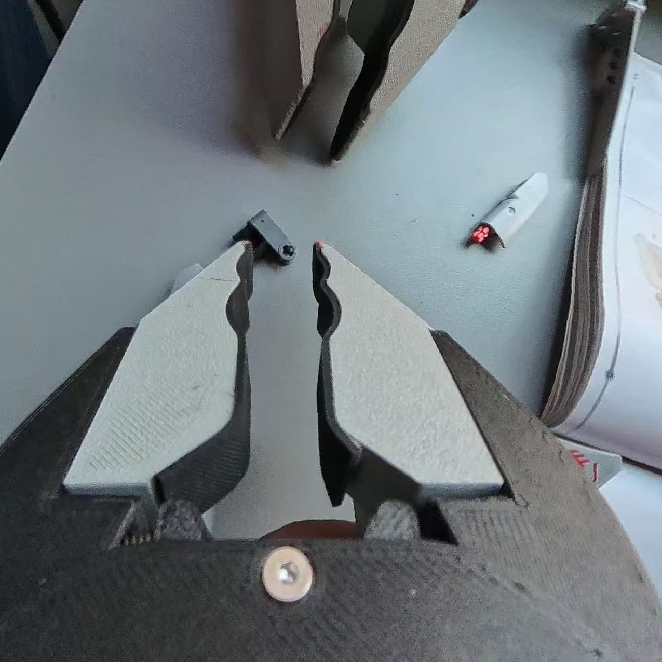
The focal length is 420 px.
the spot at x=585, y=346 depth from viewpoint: 17.6 cm
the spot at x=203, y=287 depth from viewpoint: 10.5 cm
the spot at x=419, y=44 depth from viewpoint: 14.4 cm
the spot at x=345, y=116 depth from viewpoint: 16.1 cm
